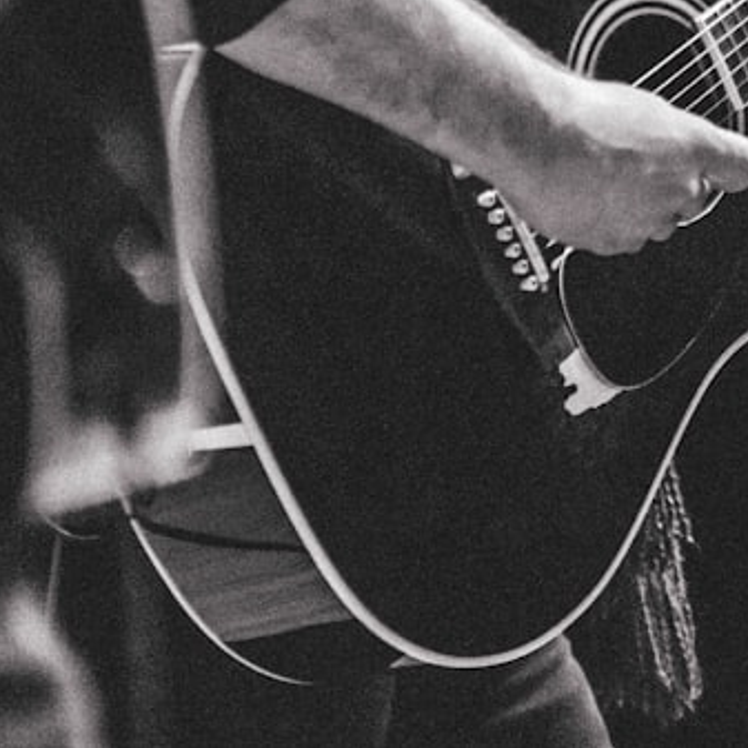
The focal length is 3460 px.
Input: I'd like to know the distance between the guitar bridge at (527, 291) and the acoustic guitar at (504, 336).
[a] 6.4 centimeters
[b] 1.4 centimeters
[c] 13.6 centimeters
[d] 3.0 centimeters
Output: d
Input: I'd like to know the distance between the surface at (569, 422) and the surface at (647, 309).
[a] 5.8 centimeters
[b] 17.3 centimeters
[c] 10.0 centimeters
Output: c
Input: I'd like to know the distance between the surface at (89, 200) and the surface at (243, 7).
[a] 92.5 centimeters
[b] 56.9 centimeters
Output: b
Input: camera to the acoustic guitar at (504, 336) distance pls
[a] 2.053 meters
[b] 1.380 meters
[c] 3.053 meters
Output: a
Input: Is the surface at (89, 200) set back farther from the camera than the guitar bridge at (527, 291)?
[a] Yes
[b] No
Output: b
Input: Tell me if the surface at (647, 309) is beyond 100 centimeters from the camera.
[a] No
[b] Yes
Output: b
